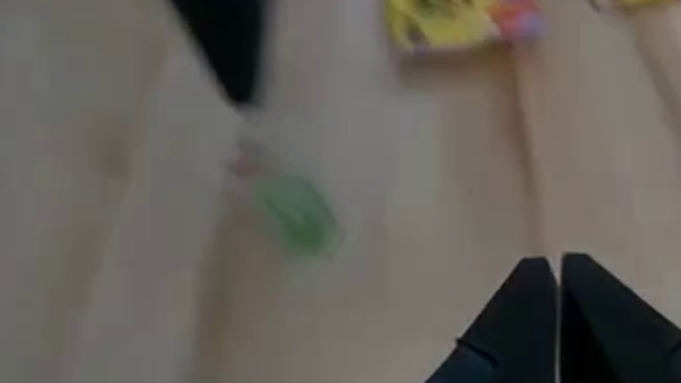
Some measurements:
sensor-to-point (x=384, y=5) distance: 38.3 centimeters
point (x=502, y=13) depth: 34.3 centimeters
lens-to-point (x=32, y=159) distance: 33.8 centimeters
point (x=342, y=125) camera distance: 32.9 centimeters
